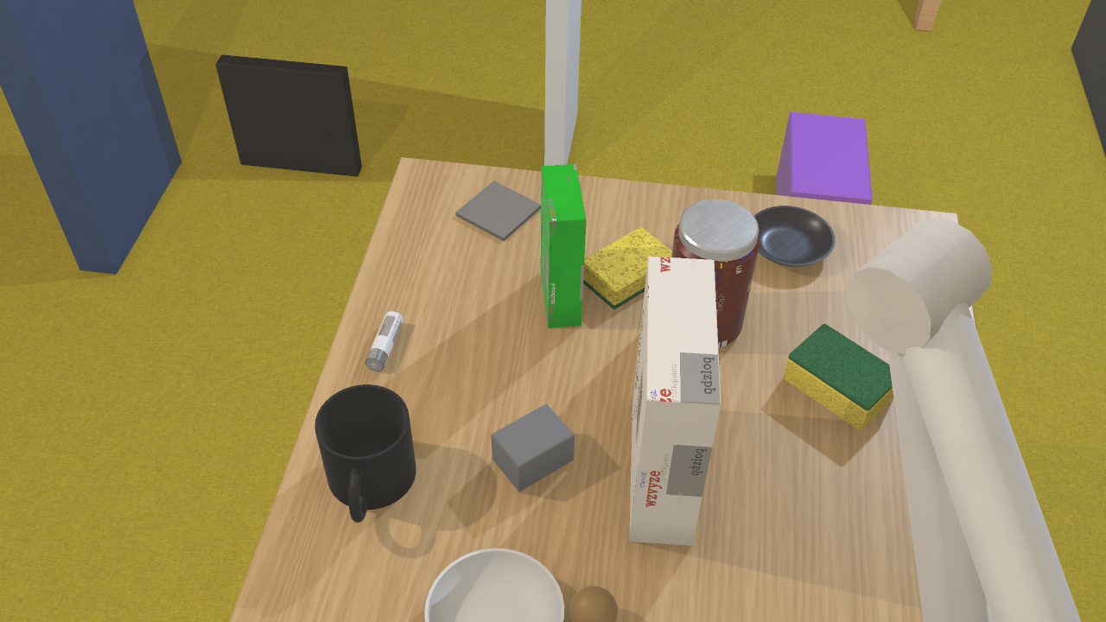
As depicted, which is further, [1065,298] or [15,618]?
[1065,298]

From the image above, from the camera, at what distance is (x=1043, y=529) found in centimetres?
58.0

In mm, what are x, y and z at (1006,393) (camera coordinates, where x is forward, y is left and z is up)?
(2316, -961, -175)

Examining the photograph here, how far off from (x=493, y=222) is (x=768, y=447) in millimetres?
436

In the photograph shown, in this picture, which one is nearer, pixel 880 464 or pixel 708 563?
pixel 708 563

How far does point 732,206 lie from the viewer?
3.704 ft

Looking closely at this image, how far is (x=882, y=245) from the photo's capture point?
1.31 metres

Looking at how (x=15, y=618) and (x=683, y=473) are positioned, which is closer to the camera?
(x=683, y=473)

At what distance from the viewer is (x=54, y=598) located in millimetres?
1967

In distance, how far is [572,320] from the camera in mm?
1205

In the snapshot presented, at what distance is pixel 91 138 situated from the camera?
2.34 metres

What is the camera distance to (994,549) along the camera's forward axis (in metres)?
0.58

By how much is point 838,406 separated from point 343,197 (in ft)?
6.00

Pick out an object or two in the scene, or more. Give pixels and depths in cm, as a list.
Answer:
- mug (365, 434): 109.8 cm
- sponge (841, 376): 111.8 cm

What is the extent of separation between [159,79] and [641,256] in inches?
87.84

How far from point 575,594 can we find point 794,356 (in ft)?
1.17

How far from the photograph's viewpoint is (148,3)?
10.824 feet

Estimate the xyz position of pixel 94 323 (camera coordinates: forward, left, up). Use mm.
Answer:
(2418, 1015, -28)
